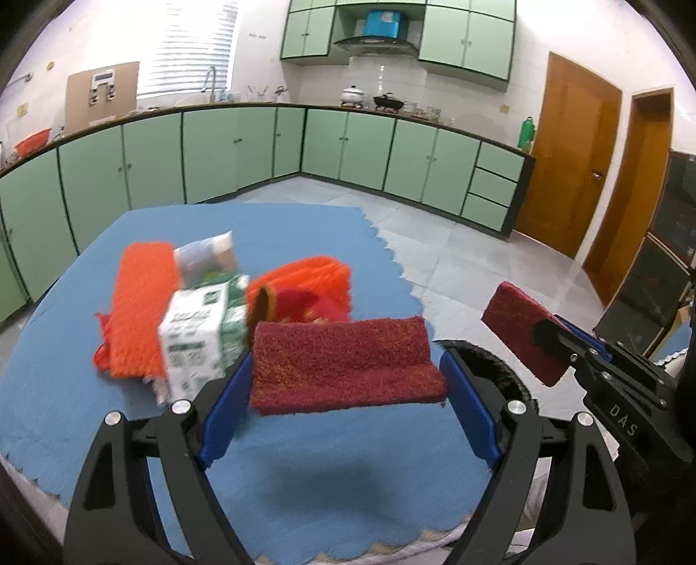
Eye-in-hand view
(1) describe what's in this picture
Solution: A gripper with a dark red fuzzy item between its fingers is over a blue-covered table holding a pile of orange, red and white items, with a second gripper at the right and a kitchen with green cabinets behind.
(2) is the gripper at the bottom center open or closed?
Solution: Open, fingers wide apart
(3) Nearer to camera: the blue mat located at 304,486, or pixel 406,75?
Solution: blue mat located at 304,486
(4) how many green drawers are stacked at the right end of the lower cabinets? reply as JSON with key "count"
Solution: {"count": 3}
